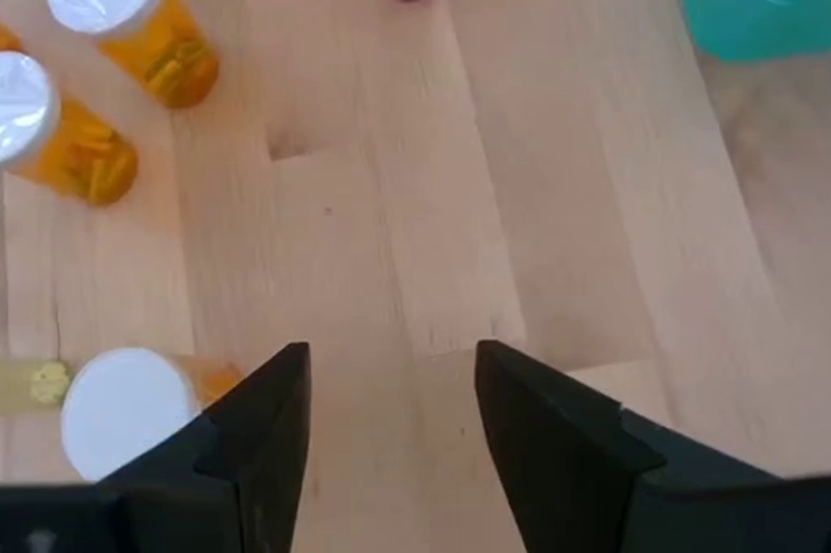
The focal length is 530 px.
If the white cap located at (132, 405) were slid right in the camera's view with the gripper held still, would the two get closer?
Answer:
Yes.
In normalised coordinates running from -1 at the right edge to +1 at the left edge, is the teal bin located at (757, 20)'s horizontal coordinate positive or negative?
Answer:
Negative.
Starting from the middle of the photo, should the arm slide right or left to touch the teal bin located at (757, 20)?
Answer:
Right.
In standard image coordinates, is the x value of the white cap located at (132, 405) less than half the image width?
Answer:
Yes.
